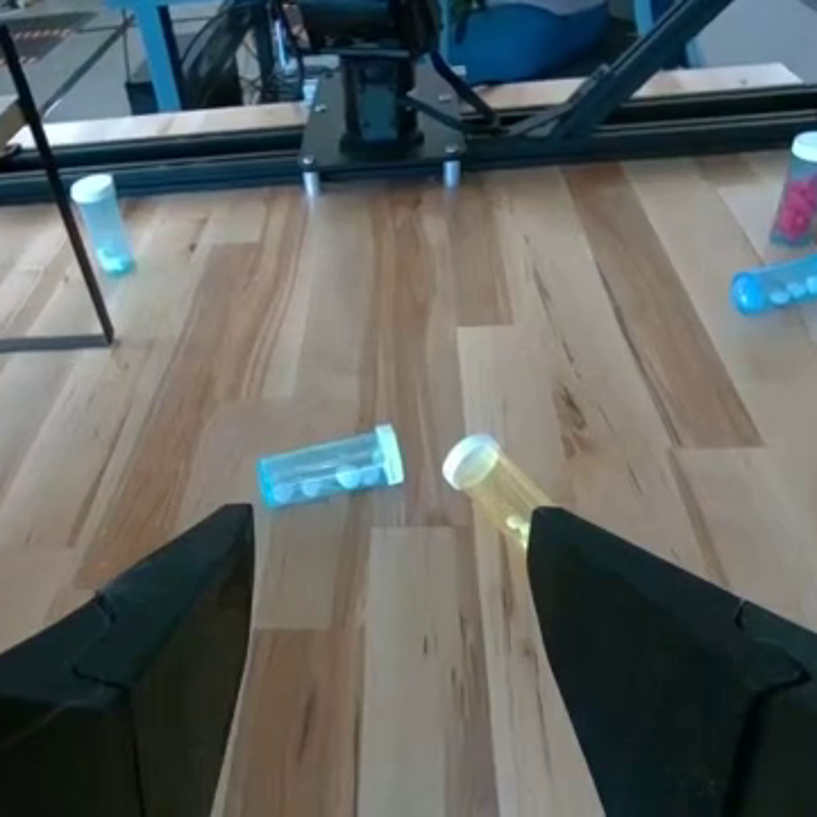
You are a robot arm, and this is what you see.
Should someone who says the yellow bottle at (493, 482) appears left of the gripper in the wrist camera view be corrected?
Yes
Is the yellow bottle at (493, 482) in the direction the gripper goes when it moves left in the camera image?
No
